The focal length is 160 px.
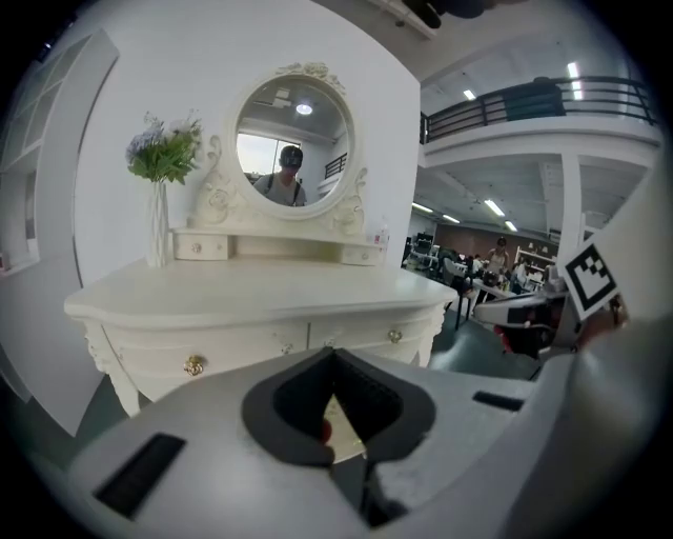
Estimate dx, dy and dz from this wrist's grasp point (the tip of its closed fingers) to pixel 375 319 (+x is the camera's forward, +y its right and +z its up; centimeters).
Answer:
(21.2, 7.8, -5.4)

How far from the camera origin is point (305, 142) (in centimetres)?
51.8

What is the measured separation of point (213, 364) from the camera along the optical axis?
0.677ft

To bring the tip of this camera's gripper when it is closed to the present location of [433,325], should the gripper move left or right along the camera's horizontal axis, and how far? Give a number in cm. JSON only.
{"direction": "right", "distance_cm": 31.4}

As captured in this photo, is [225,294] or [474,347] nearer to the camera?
[225,294]

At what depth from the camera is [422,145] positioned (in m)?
2.322

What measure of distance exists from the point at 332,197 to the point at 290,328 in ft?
1.724

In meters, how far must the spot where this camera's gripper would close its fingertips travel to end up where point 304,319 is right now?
0.170

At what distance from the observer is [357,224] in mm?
676

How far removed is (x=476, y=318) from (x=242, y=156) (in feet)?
12.830

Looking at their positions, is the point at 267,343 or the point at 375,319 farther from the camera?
the point at 375,319

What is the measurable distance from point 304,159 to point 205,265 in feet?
1.667

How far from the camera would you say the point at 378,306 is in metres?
0.305

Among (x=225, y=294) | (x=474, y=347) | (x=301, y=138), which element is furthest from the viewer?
(x=474, y=347)

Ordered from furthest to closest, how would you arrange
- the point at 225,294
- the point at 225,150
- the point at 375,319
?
1. the point at 225,150
2. the point at 375,319
3. the point at 225,294

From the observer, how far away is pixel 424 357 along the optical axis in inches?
19.81

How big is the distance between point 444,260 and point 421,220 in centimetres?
369.7

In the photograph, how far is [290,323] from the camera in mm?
258

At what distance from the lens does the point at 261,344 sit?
0.795 ft

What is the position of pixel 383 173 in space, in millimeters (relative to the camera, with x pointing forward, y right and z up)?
(671, 228, 455)

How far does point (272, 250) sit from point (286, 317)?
38.3cm

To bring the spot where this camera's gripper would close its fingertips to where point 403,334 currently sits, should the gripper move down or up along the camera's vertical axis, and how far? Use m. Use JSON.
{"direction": "down", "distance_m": 0.114}

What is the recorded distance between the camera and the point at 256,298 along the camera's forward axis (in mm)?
251

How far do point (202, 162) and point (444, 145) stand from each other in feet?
10.721

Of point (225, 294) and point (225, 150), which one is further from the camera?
point (225, 150)

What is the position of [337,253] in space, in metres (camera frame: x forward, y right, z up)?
(0.592, 0.006, 0.059)

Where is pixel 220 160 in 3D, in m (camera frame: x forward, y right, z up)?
(0.402, -0.386, 0.364)
